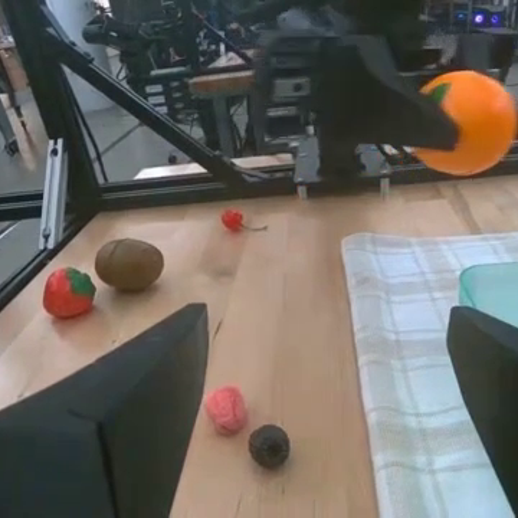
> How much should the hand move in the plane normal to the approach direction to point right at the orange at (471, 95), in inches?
Move 3.4 in right and 1.9 in up.
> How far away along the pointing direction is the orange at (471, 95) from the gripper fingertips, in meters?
Around 0.162 m to go.
